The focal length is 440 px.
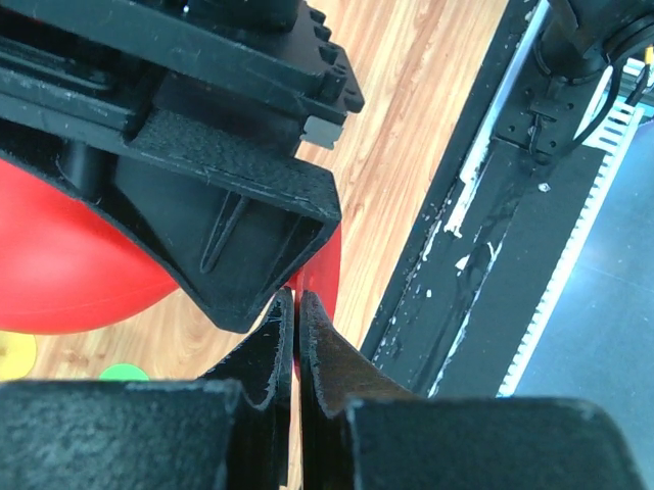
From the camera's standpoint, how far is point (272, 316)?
0.377 feet

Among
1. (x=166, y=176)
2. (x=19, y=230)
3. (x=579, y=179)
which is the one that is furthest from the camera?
(x=579, y=179)

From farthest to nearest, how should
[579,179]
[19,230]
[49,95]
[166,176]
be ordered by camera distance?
1. [579,179]
2. [19,230]
3. [166,176]
4. [49,95]

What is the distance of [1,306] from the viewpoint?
158 millimetres

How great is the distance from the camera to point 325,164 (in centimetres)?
46.3

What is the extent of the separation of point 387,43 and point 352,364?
44.8 cm

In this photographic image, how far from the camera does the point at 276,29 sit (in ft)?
0.34

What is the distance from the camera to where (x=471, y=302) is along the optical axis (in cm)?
43.5

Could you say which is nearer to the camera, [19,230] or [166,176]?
[166,176]

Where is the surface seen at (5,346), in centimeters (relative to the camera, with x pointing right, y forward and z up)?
(-37.5, 48.9, -11.9)

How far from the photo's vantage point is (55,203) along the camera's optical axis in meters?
0.16

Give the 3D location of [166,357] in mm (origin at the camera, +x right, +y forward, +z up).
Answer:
(-175, 467, -122)

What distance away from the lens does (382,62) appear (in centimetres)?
46.4

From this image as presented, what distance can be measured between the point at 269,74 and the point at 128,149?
0.111 feet

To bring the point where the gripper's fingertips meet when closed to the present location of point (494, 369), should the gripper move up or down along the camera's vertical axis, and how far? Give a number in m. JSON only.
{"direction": "down", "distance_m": 0.099}

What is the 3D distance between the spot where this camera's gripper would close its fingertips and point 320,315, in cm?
3.2

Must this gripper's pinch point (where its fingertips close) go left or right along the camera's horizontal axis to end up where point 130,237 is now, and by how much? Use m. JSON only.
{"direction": "left", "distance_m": 0.045}

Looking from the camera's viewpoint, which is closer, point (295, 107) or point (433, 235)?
point (295, 107)

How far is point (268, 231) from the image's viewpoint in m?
0.13

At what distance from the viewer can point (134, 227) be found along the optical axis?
120mm

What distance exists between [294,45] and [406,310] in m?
0.37

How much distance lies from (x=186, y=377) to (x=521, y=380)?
13.21 inches

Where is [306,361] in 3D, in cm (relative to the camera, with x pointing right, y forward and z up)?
(-0.4, 8.8, -2.3)

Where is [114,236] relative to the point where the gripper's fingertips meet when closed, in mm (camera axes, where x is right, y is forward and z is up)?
(-69, 12, 22)

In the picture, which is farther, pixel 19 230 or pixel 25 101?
pixel 19 230

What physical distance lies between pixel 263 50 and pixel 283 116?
0.060 feet

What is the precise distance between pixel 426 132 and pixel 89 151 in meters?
0.40
